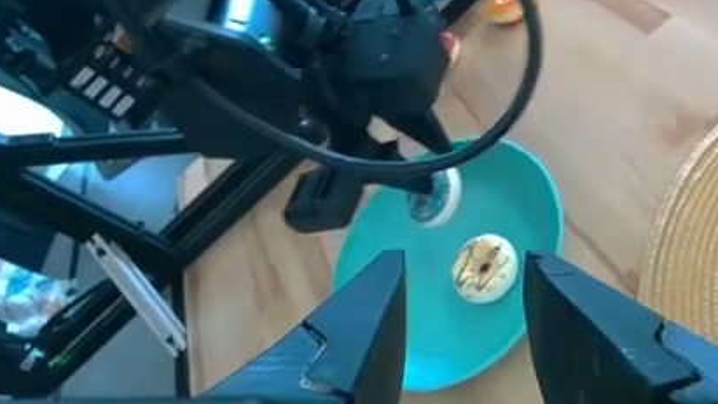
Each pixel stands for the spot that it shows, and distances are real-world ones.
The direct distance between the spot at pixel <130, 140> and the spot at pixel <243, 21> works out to 34.6 cm.
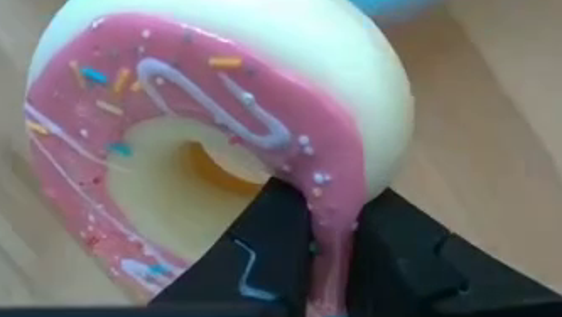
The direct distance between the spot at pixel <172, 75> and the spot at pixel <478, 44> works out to 7.9 cm.
